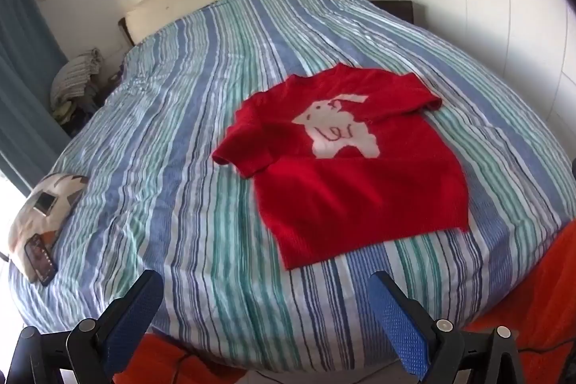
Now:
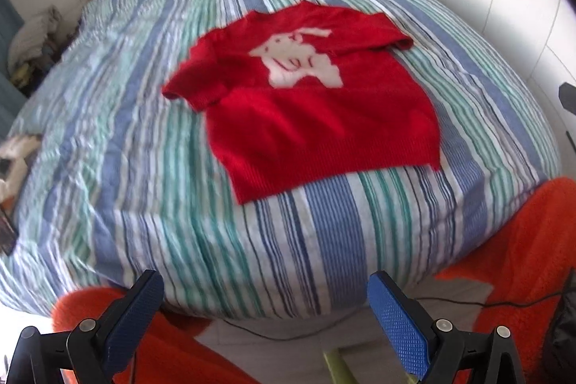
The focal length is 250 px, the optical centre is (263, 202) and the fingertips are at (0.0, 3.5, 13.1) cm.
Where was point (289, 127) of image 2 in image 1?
[332, 197]
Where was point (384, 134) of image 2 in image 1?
[418, 202]
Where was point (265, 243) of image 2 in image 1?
[308, 305]
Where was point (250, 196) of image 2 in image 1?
[296, 263]
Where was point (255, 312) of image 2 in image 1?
[294, 366]
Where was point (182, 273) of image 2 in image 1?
[227, 328]
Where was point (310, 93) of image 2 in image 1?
[351, 163]
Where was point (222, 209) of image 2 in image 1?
[270, 273]
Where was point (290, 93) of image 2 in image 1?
[332, 163]
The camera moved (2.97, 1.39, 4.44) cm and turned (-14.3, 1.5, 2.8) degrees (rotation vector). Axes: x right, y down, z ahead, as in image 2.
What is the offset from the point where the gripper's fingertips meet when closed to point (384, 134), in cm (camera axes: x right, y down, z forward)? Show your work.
Same point in image 1: (418, 202)
Lens distortion: too large to triangulate
Depth by eye ~ 27.3 cm
Right of the camera ~ 15.0 cm
Down from the camera ~ -8.4 cm
Offset = (right, down, depth) - fingertips = (15.0, -8.4, 27.3) - (0.0, 3.5, 13.1) = (15.0, -11.9, 14.2) cm
Is that point where the fingertips would close? no
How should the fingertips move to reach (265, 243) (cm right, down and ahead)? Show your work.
Same point in image 1: (308, 305)
Lens distortion: too large to triangulate
Depth by eye ~ 27.0 cm
Right of the camera = (x - centre x) * depth / focal length = (265 - 263) * 27.0 / 250 = 0.2 cm
Down from the camera = (y - centre y) * depth / focal length = (243 - 202) * 27.0 / 250 = 4.4 cm
Offset = (right, down, depth) - fingertips = (0.2, 4.4, 27.0) - (0.0, 3.5, 13.1) = (0.2, 0.9, 13.9) cm
Is that point where the fingertips would close? no
